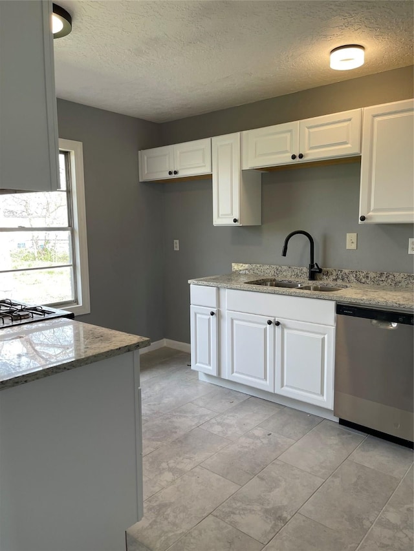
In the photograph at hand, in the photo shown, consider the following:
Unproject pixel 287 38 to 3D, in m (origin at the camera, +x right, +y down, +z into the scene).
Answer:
(0.46, -1.35, 2.33)

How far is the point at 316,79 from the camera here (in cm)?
299

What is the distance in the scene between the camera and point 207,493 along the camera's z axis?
2072 mm

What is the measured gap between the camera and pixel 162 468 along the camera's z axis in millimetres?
2287

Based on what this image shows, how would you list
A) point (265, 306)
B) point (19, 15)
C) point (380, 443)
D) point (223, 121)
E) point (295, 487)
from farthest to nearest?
point (223, 121) > point (265, 306) > point (380, 443) > point (295, 487) > point (19, 15)

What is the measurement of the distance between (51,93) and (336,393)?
2.35 metres

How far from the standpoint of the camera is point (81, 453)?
1506 millimetres

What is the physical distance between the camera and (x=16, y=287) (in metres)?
3.32

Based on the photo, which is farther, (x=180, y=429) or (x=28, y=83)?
(x=180, y=429)

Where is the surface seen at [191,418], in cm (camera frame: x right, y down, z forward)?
(-11, 101, 286)

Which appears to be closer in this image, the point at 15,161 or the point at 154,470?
the point at 15,161

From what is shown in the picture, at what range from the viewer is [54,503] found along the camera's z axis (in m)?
1.43

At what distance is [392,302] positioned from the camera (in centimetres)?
238

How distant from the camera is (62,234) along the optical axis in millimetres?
3584

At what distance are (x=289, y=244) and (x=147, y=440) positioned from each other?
6.29 feet

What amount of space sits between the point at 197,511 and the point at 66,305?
86.8 inches

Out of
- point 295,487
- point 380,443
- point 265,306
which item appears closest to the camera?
point 295,487

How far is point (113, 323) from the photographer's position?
3947 mm

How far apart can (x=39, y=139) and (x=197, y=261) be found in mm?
2807

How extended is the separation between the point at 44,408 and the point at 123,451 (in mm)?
418

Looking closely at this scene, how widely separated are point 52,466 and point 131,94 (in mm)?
2833

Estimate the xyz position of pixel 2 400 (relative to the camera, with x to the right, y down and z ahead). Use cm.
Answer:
(-64, 39, 128)

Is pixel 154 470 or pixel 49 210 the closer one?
pixel 154 470
